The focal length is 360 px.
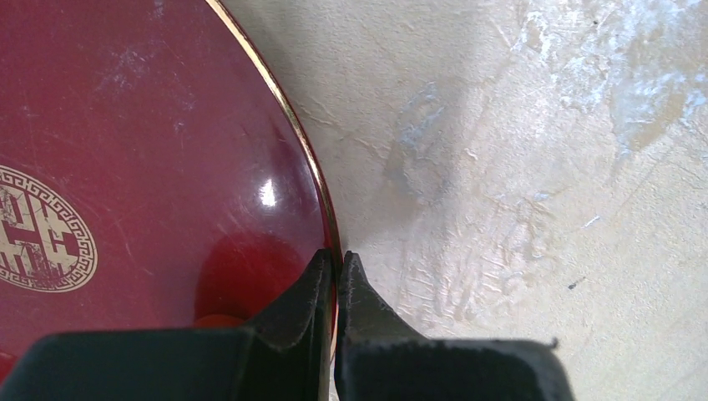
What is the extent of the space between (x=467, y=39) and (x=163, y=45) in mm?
99

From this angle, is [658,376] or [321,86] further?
[658,376]

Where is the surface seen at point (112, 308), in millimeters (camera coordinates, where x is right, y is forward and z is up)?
(-117, 168, -50)

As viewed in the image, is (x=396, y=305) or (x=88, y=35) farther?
(x=396, y=305)

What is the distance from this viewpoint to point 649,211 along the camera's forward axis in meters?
0.140

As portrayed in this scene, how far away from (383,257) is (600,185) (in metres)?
0.090

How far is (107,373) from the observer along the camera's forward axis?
0.031m

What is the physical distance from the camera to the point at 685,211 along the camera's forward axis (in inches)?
5.48

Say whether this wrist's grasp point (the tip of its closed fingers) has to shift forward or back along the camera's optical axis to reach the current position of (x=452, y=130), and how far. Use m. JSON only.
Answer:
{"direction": "back", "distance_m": 0.019}

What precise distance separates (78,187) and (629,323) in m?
0.252

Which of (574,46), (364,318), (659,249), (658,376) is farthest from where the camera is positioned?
(658,376)

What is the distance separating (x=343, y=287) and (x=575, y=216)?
0.100 metres

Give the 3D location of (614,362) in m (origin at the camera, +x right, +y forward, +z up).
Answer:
(0.131, 0.182, -0.081)

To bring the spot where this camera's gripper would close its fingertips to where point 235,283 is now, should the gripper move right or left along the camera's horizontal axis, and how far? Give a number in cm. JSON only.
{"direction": "left", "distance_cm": 4.5}

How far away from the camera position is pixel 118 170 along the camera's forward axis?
5.44 inches

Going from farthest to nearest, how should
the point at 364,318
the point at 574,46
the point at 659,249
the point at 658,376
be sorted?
the point at 658,376, the point at 659,249, the point at 574,46, the point at 364,318

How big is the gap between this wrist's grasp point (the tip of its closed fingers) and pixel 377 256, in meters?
0.019

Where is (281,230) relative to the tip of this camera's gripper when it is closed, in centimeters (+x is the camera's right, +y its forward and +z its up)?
(-2.2, -0.8, 1.4)

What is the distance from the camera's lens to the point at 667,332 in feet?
0.559

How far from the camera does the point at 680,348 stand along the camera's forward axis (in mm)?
175

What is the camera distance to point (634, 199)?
138 millimetres

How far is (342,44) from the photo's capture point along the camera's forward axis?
11.8 cm

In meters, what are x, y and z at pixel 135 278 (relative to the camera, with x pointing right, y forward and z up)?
(-0.100, 0.159, -0.034)

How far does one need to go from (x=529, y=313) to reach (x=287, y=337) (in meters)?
0.140

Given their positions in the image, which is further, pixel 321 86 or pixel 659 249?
pixel 659 249

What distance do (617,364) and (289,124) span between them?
201 mm

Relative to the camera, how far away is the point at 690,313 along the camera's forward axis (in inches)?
6.46
